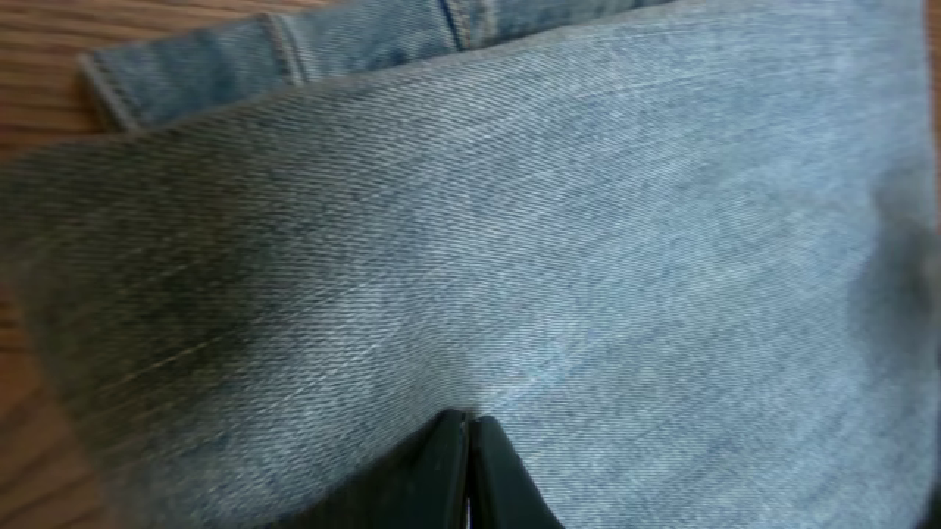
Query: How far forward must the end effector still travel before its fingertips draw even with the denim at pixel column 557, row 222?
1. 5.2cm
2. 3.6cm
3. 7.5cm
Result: 1
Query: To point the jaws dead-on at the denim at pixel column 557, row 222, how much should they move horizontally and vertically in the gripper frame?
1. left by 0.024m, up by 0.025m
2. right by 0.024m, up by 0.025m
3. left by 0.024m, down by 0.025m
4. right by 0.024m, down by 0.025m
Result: 2
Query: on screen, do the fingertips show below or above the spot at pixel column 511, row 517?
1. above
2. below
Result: 1
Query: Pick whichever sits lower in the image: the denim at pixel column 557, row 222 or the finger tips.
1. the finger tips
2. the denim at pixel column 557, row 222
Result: 1
